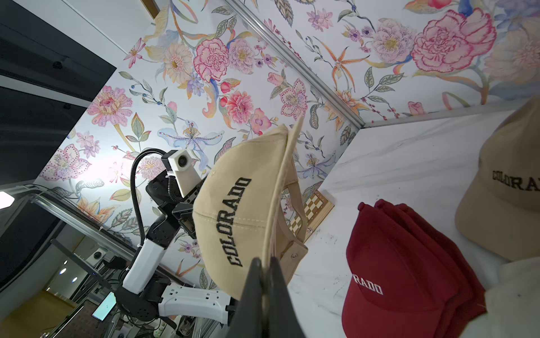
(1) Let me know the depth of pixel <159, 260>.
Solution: 17.6 inches
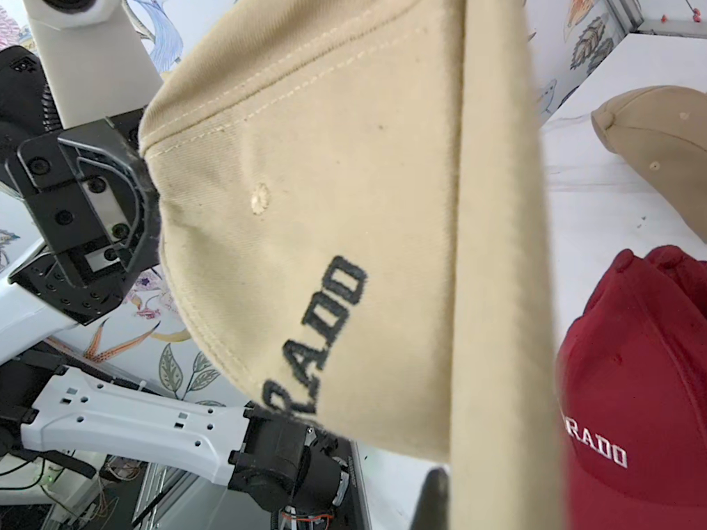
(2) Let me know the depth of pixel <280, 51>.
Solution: 5.0 inches
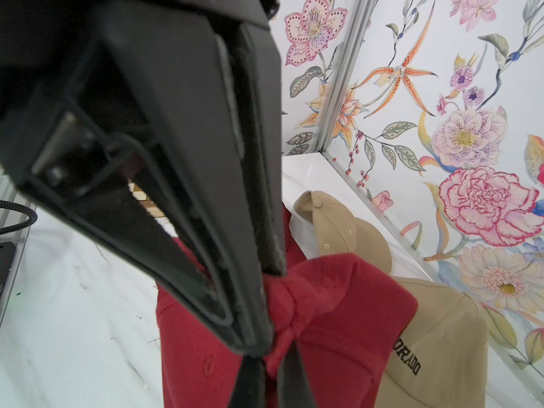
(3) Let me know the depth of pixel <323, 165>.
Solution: 29.3 inches
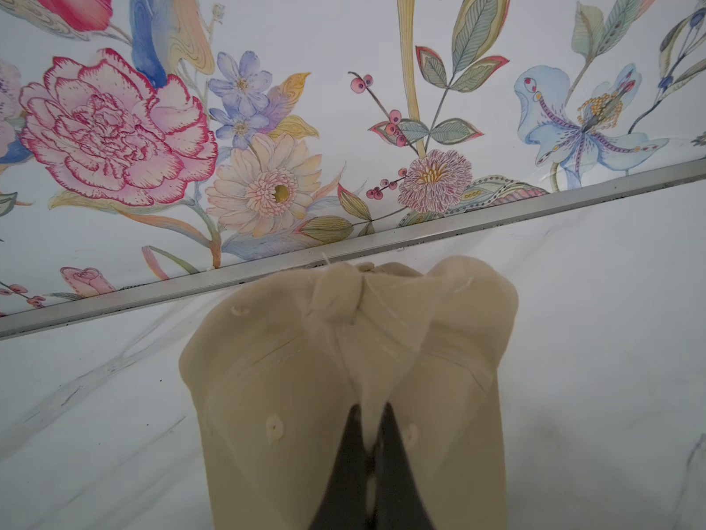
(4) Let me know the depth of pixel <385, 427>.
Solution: 3.3 inches
